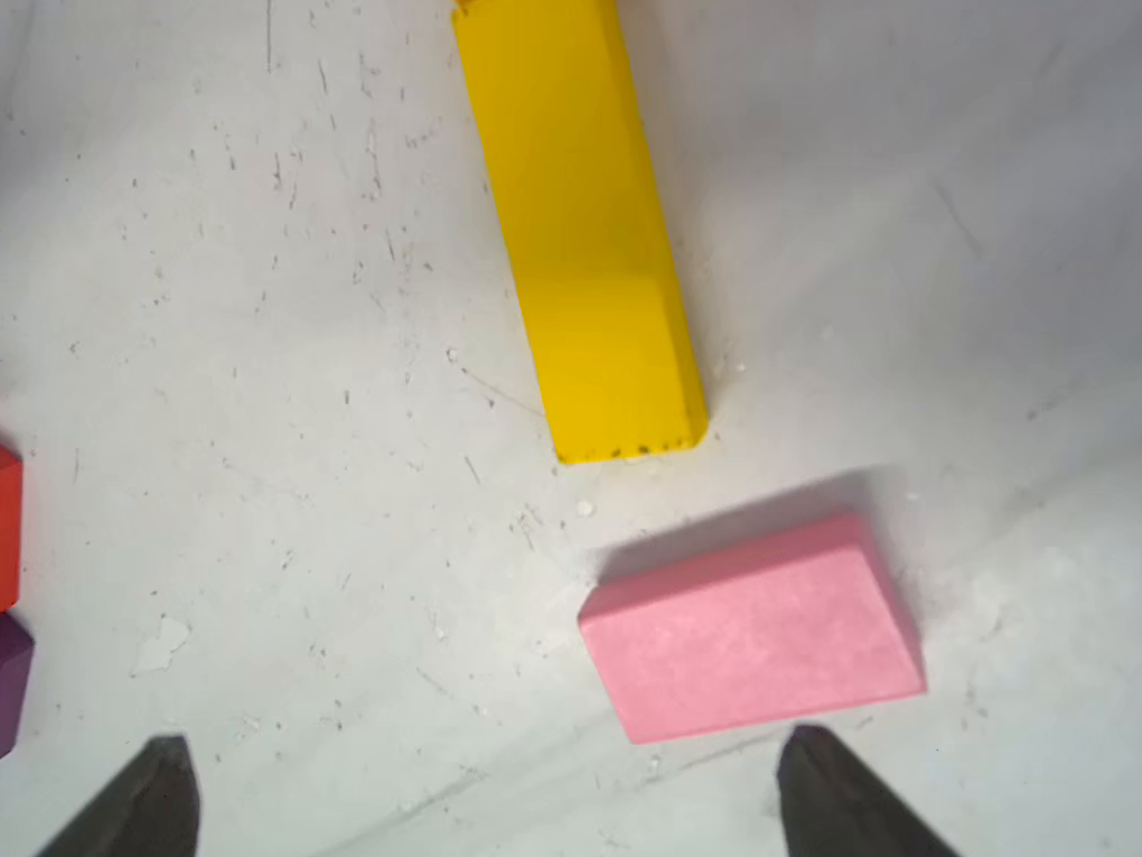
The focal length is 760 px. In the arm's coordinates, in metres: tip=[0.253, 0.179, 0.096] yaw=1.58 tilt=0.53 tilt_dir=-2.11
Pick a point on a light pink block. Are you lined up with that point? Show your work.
Light pink block: at (767, 631)
Where the gripper would land: (654, 522)
Gap right in the image ≈ 0.026 m
Gap up in the image ≈ -0.010 m
Image right, in the arm's axes = (cos(yaw), sin(yaw)) = (cos(1.58), sin(1.58)) = (-0.009, 1.000)
Image up, in the arm's axes = (-sin(yaw), cos(yaw)) = (-1.000, -0.009)
Move = gap right · image right + gap up · image up = 0.026 · (-0.009, 1.000) + (-0.010) · (-1.000, -0.009) = (0.010, 0.026) m
Target = tip + move = (0.253, 0.179) + (0.010, 0.026) = (0.263, 0.205) m
Length of the move = √(0.010² + 0.026²) = 0.028 m
Lined up (within 0.02 m)? 0.028 ≥ 0.02, so no
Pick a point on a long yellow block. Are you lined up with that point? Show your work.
Long yellow block: at (543, 53)
Where the gripper would land: (654, 522)
Gap right in the image ≈ -0.021 m
Gap up in the image ≈ 0.091 m
Image right, in the arm's axes = (cos(yaw), sin(yaw)) = (cos(1.58), sin(1.58)) = (-0.009, 1.000)
Image up, in the arm's axes = (-sin(yaw), cos(yaw)) = (-1.000, -0.009)
Move = gap right · image right + gap up · image up = -0.021 · (-0.009, 1.000) + 0.091 · (-1.000, -0.009) = (-0.091, -0.022) m
Target = tip + move = (0.253, 0.179) + (-0.091, -0.022) = (0.162, 0.157) m
Length of the move = √((-0.091)² + (-0.022)²) = 0.094 m
Lined up (within 0.02 m)? 0.094 ≥ 0.02, so no
